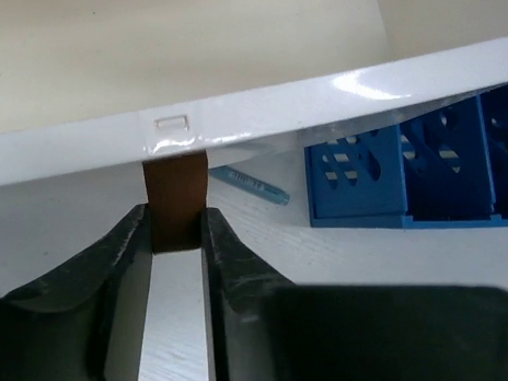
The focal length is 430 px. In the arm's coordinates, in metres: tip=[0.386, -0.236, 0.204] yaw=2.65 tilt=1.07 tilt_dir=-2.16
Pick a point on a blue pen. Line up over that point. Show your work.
Blue pen: pixel (226, 174)
Going straight down, the gripper lands at: (176, 216)
Error right in the picture ~ 0.060 m
Error up in the picture ~ 0.046 m
Picture right, in the arm's axes = (cos(yaw), sin(yaw)) = (cos(2.65), sin(2.65)) = (-0.882, 0.472)
Picture up, in the arm's axes = (-sin(yaw), cos(yaw)) = (-0.472, -0.882)
Move = error right * picture right + error up * picture up = 0.060 * (-0.882, 0.472) + 0.046 * (-0.472, -0.882) = (-0.075, -0.012) m
Goal = tip + move = (0.386, -0.236) + (-0.075, -0.012) = (0.311, -0.248) m
Length of the move = sqrt((-0.075)**2 + (-0.012)**2) = 0.076 m
Lined up before the move (within 0.02 m)? 0.076 >= 0.02, so no
